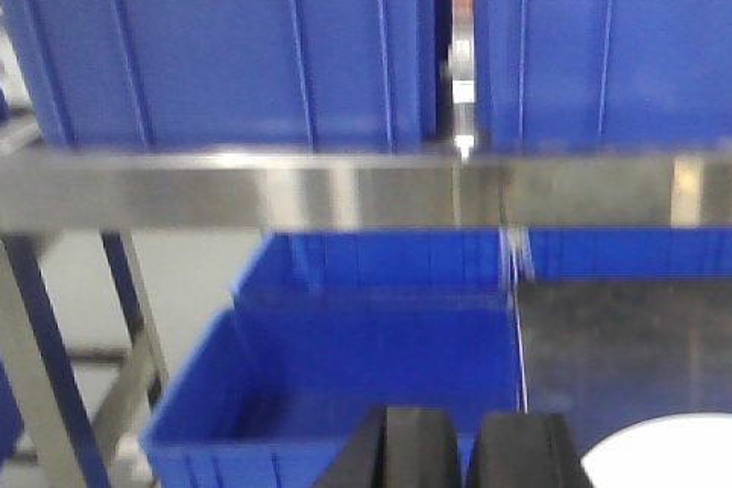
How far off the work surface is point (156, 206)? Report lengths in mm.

Relative to the work surface, the height of point (156, 206) is 68 millimeters.

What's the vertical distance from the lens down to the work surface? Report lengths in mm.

The lens's height over the work surface is 287 millimeters.

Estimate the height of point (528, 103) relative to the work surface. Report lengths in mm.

Measured up from the work surface, point (528, 103) is at 125 millimeters.

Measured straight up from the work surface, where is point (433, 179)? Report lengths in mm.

Relative to the work surface, the height of point (433, 179) is 85 millimeters.

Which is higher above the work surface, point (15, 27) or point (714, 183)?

Of point (15, 27) and point (714, 183), point (15, 27) is higher.

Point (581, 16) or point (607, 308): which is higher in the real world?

Of point (581, 16) and point (607, 308), point (581, 16) is higher.

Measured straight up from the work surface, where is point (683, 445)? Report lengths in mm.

Relative to the work surface, the height of point (683, 445) is 0 millimeters.

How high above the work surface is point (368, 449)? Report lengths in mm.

Measured up from the work surface, point (368, 449) is at 218 millimeters.

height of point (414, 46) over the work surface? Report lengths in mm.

Point (414, 46) is 175 millimeters above the work surface.

